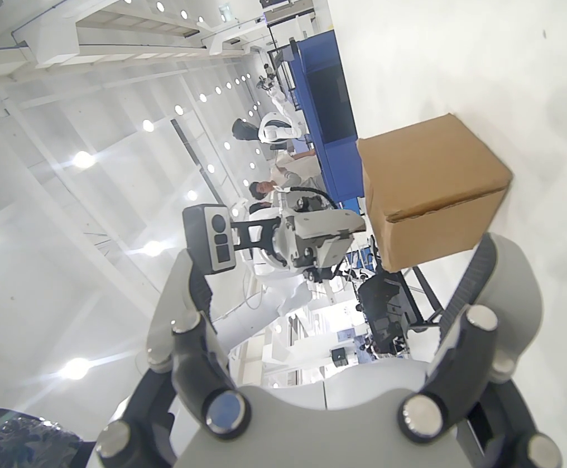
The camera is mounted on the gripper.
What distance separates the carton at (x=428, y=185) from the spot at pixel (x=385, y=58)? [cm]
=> Somewhere around 23.6 cm.
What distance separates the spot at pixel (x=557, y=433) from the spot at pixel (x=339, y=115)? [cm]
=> Somewhere around 112.0 cm.
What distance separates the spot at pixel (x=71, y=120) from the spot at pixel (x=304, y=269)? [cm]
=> Somewhere around 555.2 cm.
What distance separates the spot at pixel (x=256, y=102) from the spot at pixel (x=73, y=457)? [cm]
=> Somewhere around 772.8 cm.
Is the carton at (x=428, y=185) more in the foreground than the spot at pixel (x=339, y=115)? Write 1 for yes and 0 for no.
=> 1
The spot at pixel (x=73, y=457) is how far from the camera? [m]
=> I'd estimate 0.494 m.
